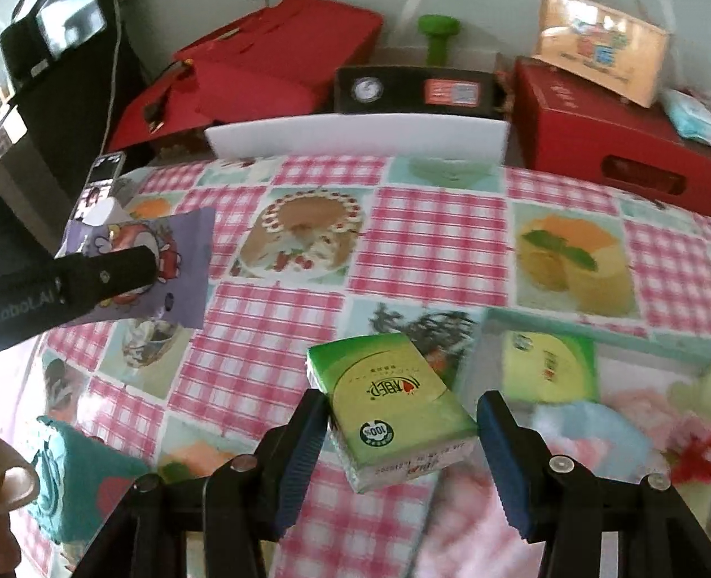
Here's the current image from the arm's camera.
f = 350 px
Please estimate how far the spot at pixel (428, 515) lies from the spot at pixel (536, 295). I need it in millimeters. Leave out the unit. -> 174
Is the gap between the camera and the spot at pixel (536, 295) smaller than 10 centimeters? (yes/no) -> no
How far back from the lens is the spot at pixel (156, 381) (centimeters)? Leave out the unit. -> 24.9
